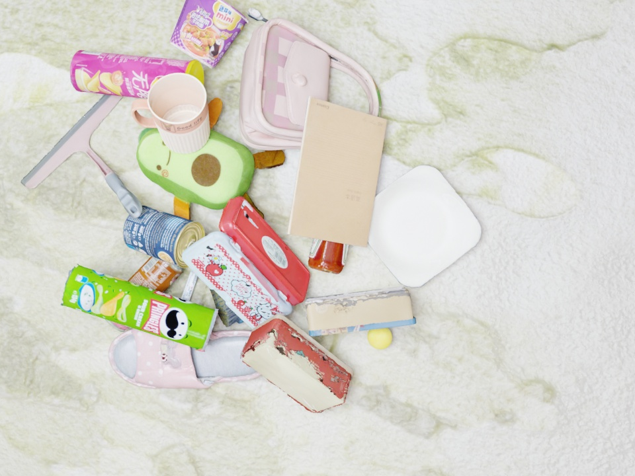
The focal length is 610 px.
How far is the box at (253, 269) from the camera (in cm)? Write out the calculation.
Edges: (210, 233), (291, 313)
Physical size across the view ≈ 17.9 cm
Size in pixels = sqrt((291 - 210)^2 + (313 - 233)^2) = 114 px
Depth = focal length * physical size / size in pixels = 610 * 17.9 / 114 = 95.8 cm
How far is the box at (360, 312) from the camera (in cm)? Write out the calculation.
Edges: (306, 317), (411, 304)
Physical size across the view ≈ 16.9 cm
Size in pixels = sqrt((411 - 306)^2 + (317 - 304)^2) = 106 px
Depth = focal length * physical size / size in pixels = 610 * 16.9 / 106 = 97.3 cm
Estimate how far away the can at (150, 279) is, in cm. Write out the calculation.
Edges: (167, 263), (111, 324)
Physical size across the view ≈ 13.9 cm
Size in pixels = sqrt((167 - 111)^2 + (324 - 263)^2) = 83 px
Depth = focal length * physical size / size in pixels = 610 * 13.9 / 83 = 102.2 cm
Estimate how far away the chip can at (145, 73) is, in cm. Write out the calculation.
Edges: (70, 69), (203, 81)
Physical size across the view ≈ 21.9 cm
Size in pixels = sqrt((203 - 70)^2 + (81 - 69)^2) = 134 px
Depth = focal length * physical size / size in pixels = 610 * 21.9 / 134 = 99.7 cm
